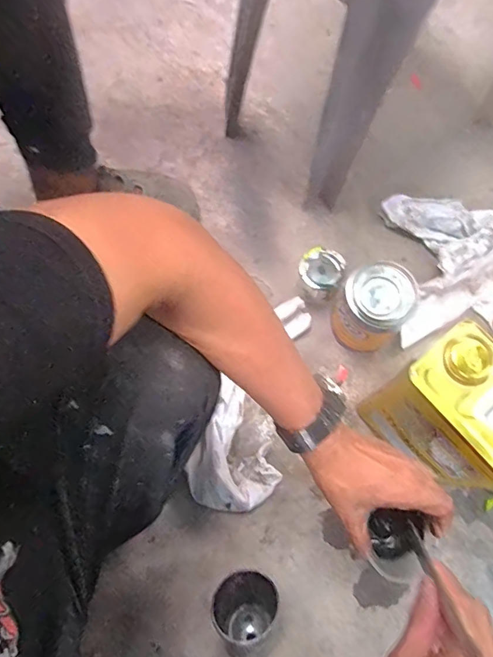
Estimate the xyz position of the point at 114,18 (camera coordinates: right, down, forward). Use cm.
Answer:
(-26.5, -62.7, 93.3)

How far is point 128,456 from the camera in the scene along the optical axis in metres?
0.329

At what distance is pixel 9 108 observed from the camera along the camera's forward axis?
0.584 meters

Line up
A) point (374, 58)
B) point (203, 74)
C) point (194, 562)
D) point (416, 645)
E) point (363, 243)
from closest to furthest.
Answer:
point (416, 645) → point (374, 58) → point (194, 562) → point (363, 243) → point (203, 74)

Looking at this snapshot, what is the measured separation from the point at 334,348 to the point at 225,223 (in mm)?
294

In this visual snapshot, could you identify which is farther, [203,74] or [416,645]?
[203,74]

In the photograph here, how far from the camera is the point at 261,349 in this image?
12.92 inches

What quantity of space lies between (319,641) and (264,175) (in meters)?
0.761

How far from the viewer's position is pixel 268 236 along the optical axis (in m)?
0.776

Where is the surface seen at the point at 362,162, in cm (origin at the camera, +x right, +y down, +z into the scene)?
(22.1, -31.0, 82.2)

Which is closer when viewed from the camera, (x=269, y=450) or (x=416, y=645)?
(x=416, y=645)

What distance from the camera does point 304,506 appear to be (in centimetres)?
64.7

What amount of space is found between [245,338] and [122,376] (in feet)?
0.291

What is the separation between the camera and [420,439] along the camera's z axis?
0.539 metres

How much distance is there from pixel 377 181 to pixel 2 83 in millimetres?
601

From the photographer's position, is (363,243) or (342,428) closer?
(342,428)

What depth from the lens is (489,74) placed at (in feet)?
2.944

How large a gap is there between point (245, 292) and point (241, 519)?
44.3 cm

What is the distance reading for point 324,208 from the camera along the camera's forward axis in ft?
2.610

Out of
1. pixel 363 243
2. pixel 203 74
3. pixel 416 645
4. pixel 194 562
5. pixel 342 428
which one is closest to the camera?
pixel 416 645

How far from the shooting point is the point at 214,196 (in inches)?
31.96

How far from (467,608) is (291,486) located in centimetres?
37.7

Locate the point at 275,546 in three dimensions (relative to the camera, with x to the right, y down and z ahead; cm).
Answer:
(4.4, 32.1, 63.0)
